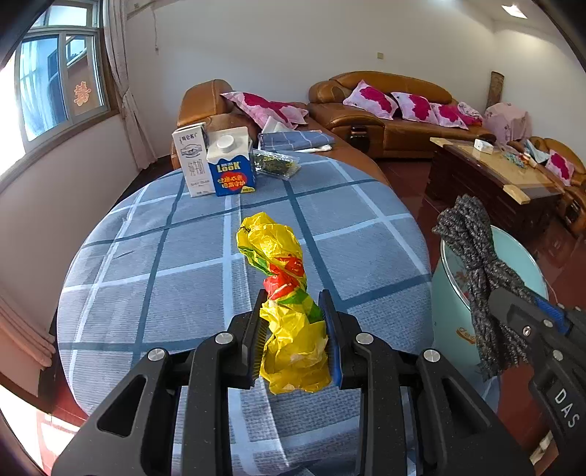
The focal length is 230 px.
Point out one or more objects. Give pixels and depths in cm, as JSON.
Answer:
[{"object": "worktop", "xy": [176, 278], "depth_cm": 24.7}, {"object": "crumpled yellow plastic wrapper", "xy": [289, 311], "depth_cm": 9.1}, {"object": "tall white carton", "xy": [192, 161], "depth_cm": 34.9}, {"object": "squat blue carton", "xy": [233, 167], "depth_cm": 35.4}]

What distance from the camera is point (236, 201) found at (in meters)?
0.364

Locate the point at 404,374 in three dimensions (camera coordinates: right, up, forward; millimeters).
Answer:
(39, -47, 62)

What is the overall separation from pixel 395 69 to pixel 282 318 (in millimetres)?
3239

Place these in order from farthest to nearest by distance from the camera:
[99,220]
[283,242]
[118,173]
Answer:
[118,173], [99,220], [283,242]

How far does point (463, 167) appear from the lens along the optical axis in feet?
3.335

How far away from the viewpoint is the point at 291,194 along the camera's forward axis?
364mm

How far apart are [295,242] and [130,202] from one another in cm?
45.4

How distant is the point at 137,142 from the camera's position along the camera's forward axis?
1.822m

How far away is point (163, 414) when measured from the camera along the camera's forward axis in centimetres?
4.5

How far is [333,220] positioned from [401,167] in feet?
6.198

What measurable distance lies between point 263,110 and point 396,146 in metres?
1.224

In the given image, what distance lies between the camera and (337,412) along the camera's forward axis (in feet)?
0.414

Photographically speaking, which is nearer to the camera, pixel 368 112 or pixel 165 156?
pixel 368 112

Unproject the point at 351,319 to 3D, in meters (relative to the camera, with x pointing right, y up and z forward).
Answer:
(0.026, -0.035, 0.095)

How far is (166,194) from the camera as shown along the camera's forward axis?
1.334 feet

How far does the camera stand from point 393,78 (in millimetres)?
1918

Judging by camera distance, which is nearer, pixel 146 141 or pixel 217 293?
pixel 217 293
